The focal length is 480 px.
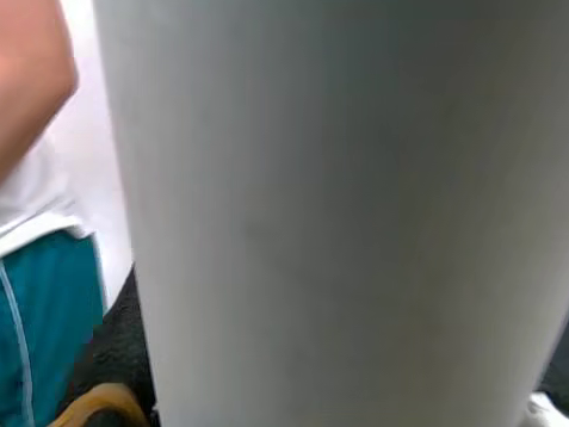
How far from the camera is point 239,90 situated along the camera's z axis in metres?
0.041

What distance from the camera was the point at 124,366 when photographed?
6.4 centimetres

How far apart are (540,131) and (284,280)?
2.6cm

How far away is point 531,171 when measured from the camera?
0.146ft

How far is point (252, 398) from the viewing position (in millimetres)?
55

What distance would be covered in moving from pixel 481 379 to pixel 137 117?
48mm

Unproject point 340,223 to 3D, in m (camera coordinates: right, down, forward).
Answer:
(0.005, 0.001, 0.044)

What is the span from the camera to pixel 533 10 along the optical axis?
3.9 centimetres

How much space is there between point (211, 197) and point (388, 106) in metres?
0.018

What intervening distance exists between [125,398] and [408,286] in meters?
0.040

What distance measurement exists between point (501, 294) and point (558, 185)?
0.040ft

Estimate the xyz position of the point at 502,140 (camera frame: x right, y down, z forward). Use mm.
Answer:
(18, -6, 42)

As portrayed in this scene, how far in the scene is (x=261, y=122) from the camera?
1.64 inches

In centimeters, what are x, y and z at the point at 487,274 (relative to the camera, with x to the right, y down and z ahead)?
(2.0, 0.6, 4.9)

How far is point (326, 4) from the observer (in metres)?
0.038

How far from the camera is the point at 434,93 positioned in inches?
1.57

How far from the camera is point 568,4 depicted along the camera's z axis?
0.128 ft
